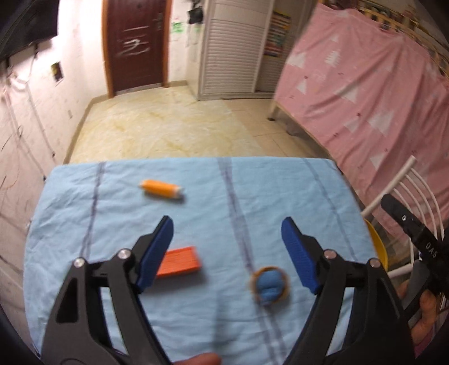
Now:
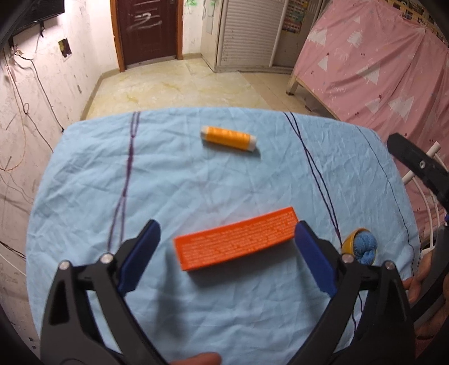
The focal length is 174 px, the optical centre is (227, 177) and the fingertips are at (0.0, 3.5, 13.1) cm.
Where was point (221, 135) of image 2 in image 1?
[154, 186]
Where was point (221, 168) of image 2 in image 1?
[153, 213]
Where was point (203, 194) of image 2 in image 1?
[138, 232]
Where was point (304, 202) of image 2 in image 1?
[216, 241]
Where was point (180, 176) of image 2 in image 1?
[125, 218]
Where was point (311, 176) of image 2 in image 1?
[229, 218]
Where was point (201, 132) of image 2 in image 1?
[139, 184]
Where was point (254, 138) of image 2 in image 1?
[180, 188]
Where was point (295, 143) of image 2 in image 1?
[221, 189]
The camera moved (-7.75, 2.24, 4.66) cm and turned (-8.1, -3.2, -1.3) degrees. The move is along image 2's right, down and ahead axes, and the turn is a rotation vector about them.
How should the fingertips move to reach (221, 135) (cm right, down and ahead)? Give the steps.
Match in image 1: (154, 186)
Lens distortion: too large to triangulate
Depth by eye ≈ 17.0 cm
Right of the camera = (x − centre x) × depth ÷ focal length = (221 − 227) × 17.0 ÷ 174 = -0.6 cm
Down from the camera = (y − centre y) × depth ÷ focal length = (135 − 177) × 17.0 ÷ 174 = -4.1 cm
From the fingertips = (right, down, depth) − fingertips = (-0.6, -4.1, 17.0) − (0.0, 3.5, 13.1) = (-0.6, -7.6, 3.9) cm
Between the fingers? no
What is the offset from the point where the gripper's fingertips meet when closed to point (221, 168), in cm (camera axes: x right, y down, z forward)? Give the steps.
Match in image 1: (153, 213)
Lens distortion: too large to triangulate
Depth by eye ≈ 16.5 cm
Right of the camera = (x − centre x) × depth ÷ focal length = (221 − 227) × 16.5 ÷ 174 = -0.6 cm
Down from the camera = (y − centre y) × depth ÷ focal length = (168 − 177) × 16.5 ÷ 174 = -0.9 cm
From the fingertips = (right, down, depth) − fingertips = (-0.6, -0.9, 16.5) − (0.0, 3.5, 13.1) = (-0.6, -4.4, 3.4) cm
Between the fingers? no
